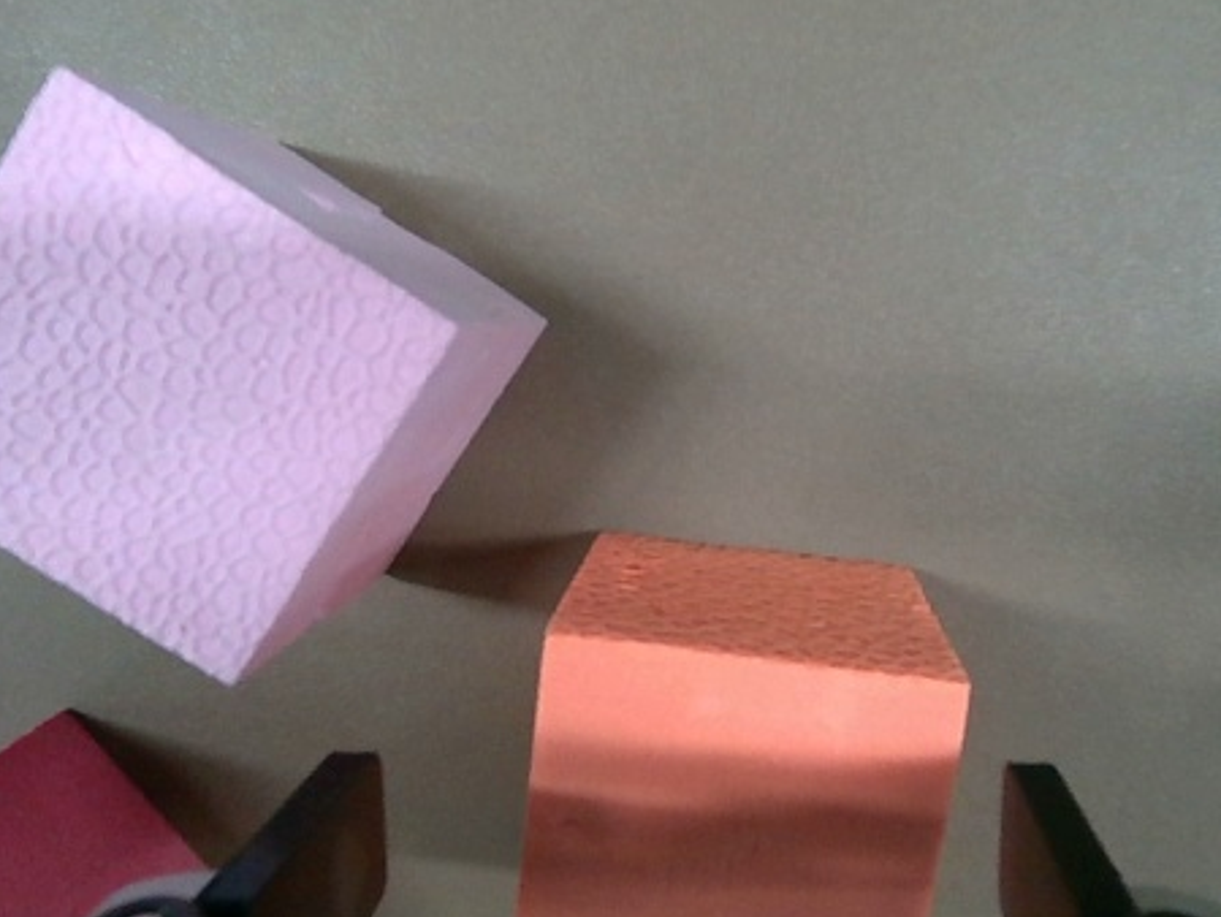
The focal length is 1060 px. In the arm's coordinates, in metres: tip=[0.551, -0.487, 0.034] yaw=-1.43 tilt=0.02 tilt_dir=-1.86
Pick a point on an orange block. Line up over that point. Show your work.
Orange block: pixel (747, 720)
Going straight down, the gripper lands at: (694, 816)
Offset right in the picture ≈ 0.009 m
Offset up in the picture ≈ 0.024 m
Picture right, in the arm's axes = (cos(yaw), sin(yaw)) = (cos(-1.43), sin(-1.43)) = (0.140, -0.990)
Picture up, in the arm's axes = (-sin(yaw), cos(yaw)) = (0.990, 0.140)
Move = offset right × picture right + offset up × picture up = 0.009 × (0.140, -0.990) + 0.024 × (0.990, 0.140) = (0.025, -0.006) m
Target = tip + move = (0.551, -0.487) + (0.025, -0.006) = (0.576, -0.493) m
Distance to move = √(0.025² + (-0.006)²) = 0.026 m
Lined up to begin with (within 0.02 m)? 0.026 ≥ 0.02, so no
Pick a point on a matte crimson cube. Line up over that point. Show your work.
Matte crimson cube: pixel (1, 861)
Going straight down, the gripper lands at: (694, 816)
Offset right in the picture ≈ -0.114 m
Offset up in the picture ≈ -0.009 m
Picture right, in the arm's axes = (cos(yaw), sin(yaw)) = (cos(-1.43), sin(-1.43)) = (0.140, -0.990)
Picture up, in the arm's axes = (-sin(yaw), cos(yaw)) = (0.990, 0.140)
Move = offset right × picture right + offset up × picture up = -0.114 × (0.140, -0.990) + (-0.009) × (0.990, 0.140) = (-0.025, 0.112) m
Target = tip + move = (0.551, -0.487) + (-0.025, 0.112) = (0.526, -0.375) m
Distance to move = √((-0.025)² + 0.112²) = 0.115 m
Lined up to begin with (within 0.02 m)? 0.115 ≥ 0.02, so no
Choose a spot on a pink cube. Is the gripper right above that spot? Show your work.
Pink cube: pixel (183, 373)
Going straight down, the gripper lands at: (694, 816)
Offset right in the picture ≈ -0.063 m
Offset up in the picture ≈ 0.071 m
Picture right, in the arm's axes = (cos(yaw), sin(yaw)) = (cos(-1.43), sin(-1.43)) = (0.140, -0.990)
Picture up, in the arm's axes = (-sin(yaw), cos(yaw)) = (0.990, 0.140)
Move = offset right × picture right + offset up × picture up = -0.063 × (0.140, -0.990) + 0.071 × (0.990, 0.140) = (0.061, 0.072) m
Target = tip + move = (0.551, -0.487) + (0.061, 0.072) = (0.612, -0.415) m
Distance to move = √(0.061² + 0.072²) = 0.094 m
Lined up (within 0.02 m)? 0.094 ≥ 0.02, so no
